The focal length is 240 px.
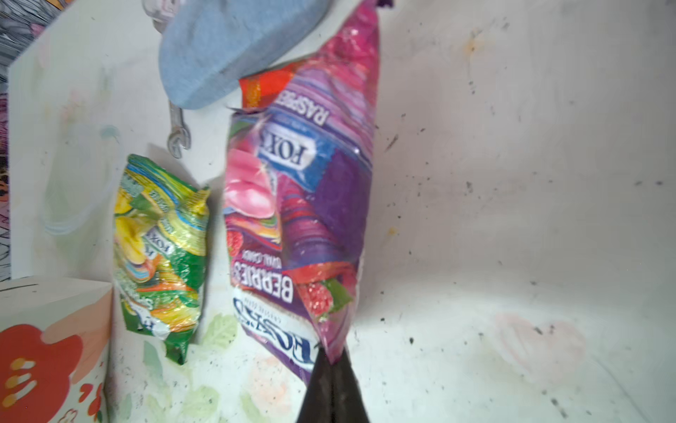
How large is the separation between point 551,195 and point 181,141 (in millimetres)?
278

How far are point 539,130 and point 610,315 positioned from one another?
8.3 cm

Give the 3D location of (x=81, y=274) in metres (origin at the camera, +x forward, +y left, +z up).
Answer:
(0.332, 0.349, -0.065)

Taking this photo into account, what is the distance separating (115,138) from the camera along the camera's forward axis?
28.8cm

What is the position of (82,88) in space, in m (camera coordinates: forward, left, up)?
(0.324, 0.339, 0.175)

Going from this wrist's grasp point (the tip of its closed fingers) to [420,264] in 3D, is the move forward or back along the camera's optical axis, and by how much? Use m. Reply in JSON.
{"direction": "forward", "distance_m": 0.044}

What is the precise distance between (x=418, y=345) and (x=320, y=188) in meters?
0.11

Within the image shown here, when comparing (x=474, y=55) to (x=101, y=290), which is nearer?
(x=474, y=55)

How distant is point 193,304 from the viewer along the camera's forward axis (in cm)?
20.3

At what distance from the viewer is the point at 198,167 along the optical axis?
22.1 centimetres

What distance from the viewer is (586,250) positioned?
107 millimetres

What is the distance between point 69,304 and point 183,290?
15.5cm

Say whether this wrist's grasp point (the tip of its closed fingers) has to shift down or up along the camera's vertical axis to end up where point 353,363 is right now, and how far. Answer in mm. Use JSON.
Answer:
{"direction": "down", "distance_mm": 36}

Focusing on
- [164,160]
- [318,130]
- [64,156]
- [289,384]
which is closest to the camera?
[318,130]

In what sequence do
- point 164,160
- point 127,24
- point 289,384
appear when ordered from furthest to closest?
point 127,24, point 164,160, point 289,384

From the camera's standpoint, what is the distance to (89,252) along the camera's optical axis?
1.051 ft

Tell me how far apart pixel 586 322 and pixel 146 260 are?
28.0 centimetres

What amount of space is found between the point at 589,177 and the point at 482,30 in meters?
0.09

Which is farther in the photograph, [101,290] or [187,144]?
[101,290]

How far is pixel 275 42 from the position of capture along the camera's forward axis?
0.523 ft

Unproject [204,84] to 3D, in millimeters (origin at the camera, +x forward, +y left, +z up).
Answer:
(177, 95, 98)

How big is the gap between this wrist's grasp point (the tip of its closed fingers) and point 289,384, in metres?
0.11

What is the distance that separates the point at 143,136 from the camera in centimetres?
26.0

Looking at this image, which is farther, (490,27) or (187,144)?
(187,144)

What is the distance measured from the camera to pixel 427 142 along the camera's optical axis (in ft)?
0.45

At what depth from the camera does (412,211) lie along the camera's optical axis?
0.458 feet

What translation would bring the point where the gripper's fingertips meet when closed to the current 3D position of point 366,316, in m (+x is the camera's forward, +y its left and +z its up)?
(0.058, -0.024, -0.005)
